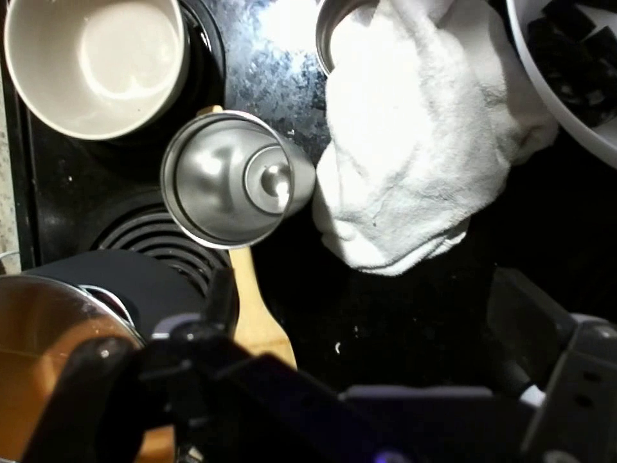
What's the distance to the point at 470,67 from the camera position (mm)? The camera is separated from the point at 470,67 by 352 mm.
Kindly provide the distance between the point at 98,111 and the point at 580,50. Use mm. A string stretched from the point at 98,111 to the point at 580,50 would measure 405 mm.
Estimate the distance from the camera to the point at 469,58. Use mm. The point at 469,58 has a depth from the camera of 357 mm.
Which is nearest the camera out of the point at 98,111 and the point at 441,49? Comparing the point at 98,111 and the point at 441,49, the smaller distance from the camera belongs to the point at 441,49.
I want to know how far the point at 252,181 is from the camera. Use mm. The distance between the lens and the point at 252,181 is 449 mm.
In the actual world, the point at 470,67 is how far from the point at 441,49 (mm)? Between the point at 470,67 and the point at 441,49, the distance is 25 mm.
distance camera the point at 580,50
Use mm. Along the camera's viewing axis, the point at 580,50 is 384 mm out.
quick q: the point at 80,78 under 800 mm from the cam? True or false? True.
